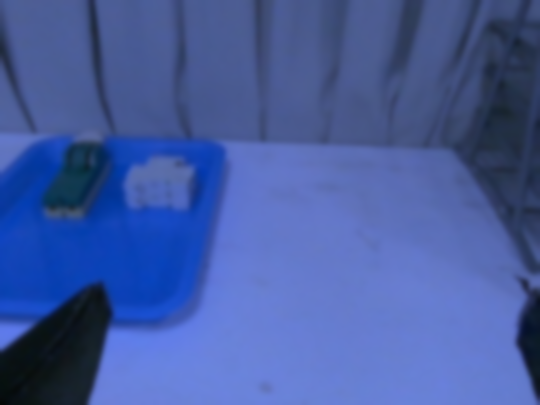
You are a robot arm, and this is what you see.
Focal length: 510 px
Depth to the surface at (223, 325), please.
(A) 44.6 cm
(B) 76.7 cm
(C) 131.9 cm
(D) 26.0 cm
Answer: (A) 44.6 cm
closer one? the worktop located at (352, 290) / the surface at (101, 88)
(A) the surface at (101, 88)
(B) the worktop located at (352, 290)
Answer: (B) the worktop located at (352, 290)
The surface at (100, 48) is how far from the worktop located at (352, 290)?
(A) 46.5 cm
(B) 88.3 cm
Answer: (A) 46.5 cm
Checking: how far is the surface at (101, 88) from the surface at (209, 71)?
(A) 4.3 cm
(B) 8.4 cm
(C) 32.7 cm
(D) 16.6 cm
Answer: (D) 16.6 cm
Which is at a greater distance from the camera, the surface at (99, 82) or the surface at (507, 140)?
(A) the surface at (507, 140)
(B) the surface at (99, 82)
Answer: (B) the surface at (99, 82)
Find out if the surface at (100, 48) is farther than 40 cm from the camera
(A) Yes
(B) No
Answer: (A) Yes
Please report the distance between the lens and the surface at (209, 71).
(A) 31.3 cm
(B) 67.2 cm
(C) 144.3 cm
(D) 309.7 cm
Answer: (B) 67.2 cm
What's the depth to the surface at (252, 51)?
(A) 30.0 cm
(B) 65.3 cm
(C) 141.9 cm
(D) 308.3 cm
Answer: (B) 65.3 cm
